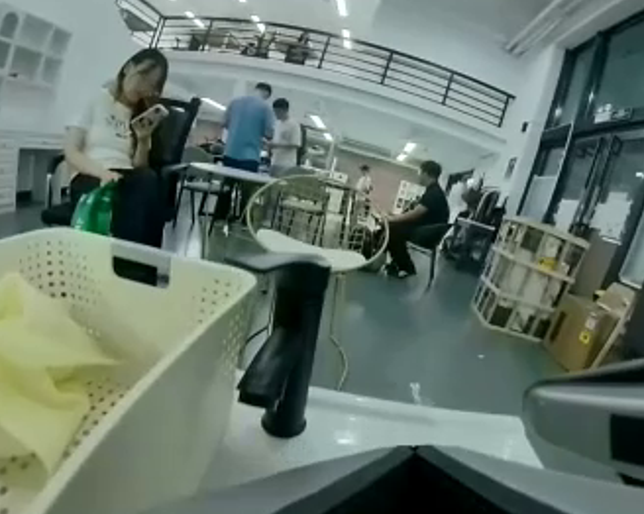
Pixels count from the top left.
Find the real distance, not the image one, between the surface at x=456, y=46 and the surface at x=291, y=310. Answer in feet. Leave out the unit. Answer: 21.6
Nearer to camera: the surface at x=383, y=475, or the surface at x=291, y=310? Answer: surface at x=383, y=475
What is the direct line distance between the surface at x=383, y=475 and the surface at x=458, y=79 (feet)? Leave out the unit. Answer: 21.0
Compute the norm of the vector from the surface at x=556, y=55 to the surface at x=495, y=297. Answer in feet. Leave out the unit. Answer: 16.0
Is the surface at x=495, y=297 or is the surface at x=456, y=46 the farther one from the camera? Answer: surface at x=456, y=46
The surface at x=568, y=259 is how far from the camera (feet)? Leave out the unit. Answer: 5.6
